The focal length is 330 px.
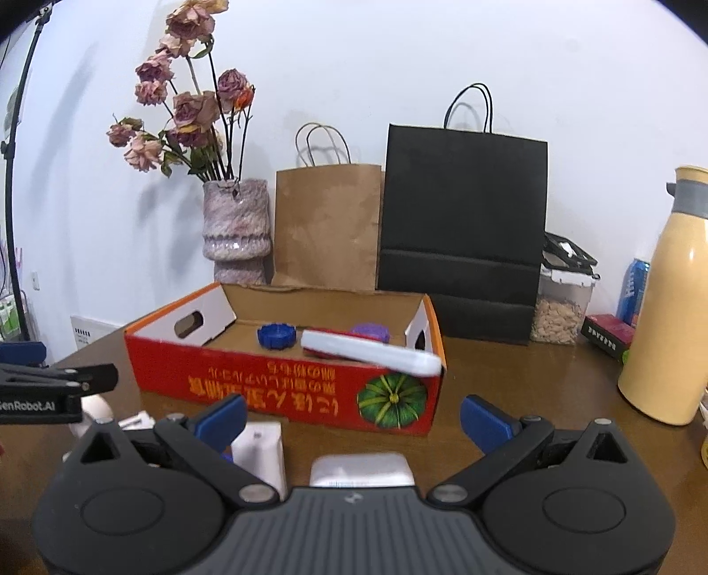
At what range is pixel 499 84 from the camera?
451 mm

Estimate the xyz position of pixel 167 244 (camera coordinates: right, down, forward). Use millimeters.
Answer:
(-479, -191, 724)

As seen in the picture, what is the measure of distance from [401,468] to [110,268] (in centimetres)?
103.0

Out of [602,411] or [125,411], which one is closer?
[125,411]

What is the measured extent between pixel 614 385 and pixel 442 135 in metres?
0.45

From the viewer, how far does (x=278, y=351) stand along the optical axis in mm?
432

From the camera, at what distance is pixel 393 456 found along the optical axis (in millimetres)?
199

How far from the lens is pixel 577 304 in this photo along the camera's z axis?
1.491 ft

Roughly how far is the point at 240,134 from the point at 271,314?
1.343ft

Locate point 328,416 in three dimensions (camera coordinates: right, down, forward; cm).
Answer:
(-2.4, 8.7, 28.5)

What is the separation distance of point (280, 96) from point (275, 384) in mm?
584

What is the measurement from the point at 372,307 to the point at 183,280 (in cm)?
53.2

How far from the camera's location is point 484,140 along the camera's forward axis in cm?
41.3

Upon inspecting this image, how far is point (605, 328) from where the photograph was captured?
454mm

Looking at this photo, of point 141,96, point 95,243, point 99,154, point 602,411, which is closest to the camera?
point 602,411

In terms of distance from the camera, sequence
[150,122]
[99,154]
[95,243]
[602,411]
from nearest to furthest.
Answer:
[602,411]
[150,122]
[99,154]
[95,243]

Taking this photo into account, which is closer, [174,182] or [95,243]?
[174,182]

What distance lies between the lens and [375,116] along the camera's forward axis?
1.731 feet

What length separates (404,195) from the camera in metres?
0.47

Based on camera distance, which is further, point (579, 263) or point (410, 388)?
point (579, 263)

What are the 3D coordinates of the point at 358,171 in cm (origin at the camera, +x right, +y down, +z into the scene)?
(0.5, -25.0, 51.8)

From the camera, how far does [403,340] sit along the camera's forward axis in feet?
1.56

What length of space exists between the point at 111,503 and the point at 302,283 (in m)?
0.56
